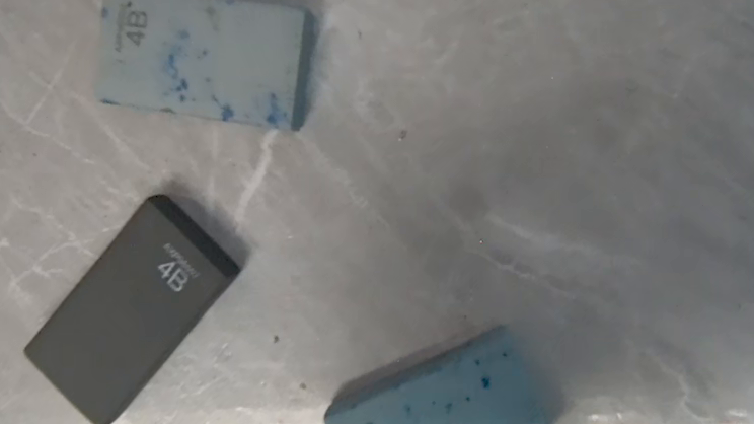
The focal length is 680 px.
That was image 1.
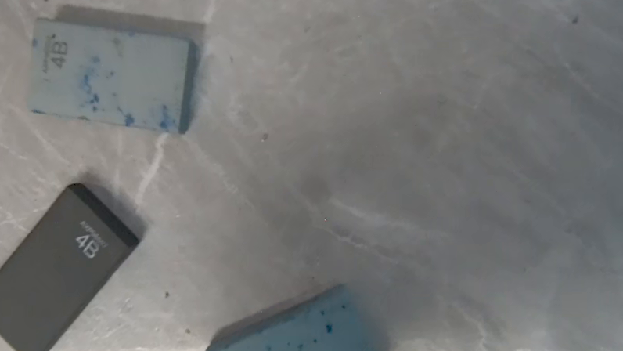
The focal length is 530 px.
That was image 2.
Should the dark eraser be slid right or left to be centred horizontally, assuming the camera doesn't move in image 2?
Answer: Right.
